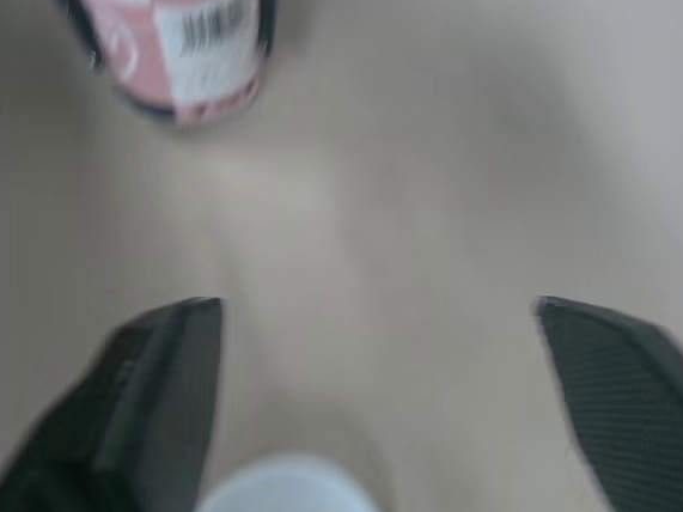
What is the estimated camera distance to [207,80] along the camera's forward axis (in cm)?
15.9

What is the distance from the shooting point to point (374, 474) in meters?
0.14

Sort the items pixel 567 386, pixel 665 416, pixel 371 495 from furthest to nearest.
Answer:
1. pixel 371 495
2. pixel 567 386
3. pixel 665 416

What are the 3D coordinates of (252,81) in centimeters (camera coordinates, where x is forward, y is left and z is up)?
(17.5, 3.3, 6.4)

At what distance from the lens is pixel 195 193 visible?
0.17m

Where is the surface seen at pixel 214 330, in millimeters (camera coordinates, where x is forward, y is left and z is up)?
(88, 24, -14)

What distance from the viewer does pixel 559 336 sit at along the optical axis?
3.63 inches

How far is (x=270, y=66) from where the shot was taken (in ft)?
0.61

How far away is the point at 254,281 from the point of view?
0.16 m

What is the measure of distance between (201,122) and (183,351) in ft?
0.42

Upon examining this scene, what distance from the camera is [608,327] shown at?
0.08m

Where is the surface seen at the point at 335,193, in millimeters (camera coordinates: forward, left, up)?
(172, 2, 23)

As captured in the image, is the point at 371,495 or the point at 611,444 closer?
the point at 611,444

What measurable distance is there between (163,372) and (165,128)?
135 mm

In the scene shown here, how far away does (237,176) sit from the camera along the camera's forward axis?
0.17m

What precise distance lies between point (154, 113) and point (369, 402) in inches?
4.97

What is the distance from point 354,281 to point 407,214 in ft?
0.10

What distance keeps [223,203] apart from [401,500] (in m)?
0.11

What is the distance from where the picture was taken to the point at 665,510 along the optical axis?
0.208ft

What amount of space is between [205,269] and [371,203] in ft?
0.21

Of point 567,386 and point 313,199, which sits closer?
point 567,386

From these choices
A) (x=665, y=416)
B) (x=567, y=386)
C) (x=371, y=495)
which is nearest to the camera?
(x=665, y=416)

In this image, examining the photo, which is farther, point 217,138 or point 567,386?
point 217,138
